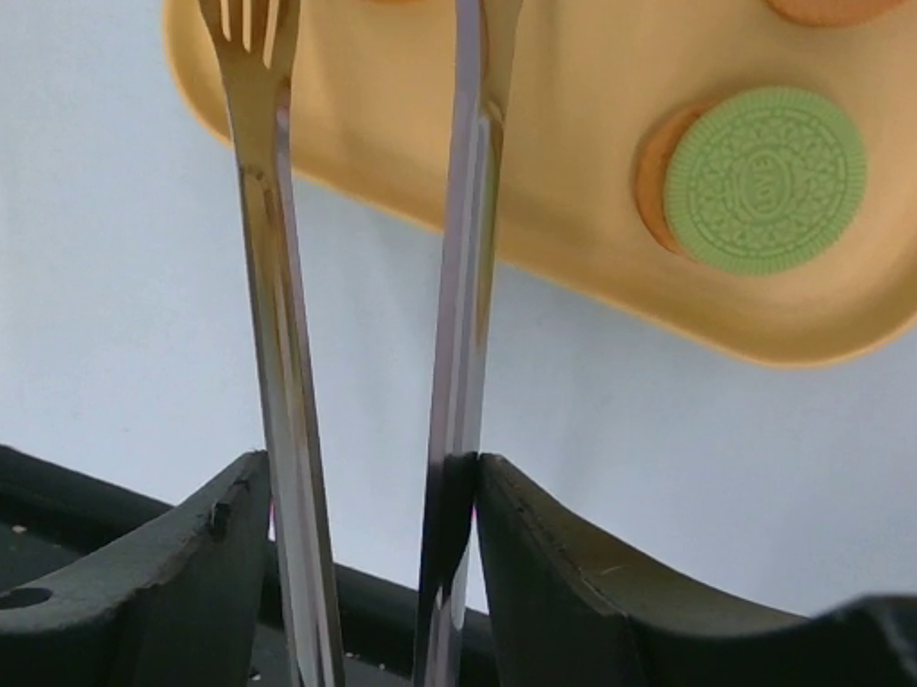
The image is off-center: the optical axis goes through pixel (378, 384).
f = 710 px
Determine where the green cookie lies with respect to the gripper's fingertips, reporting x, y, z in millimetres with camera axes x right, y up, z forward. (94, 67, 16)
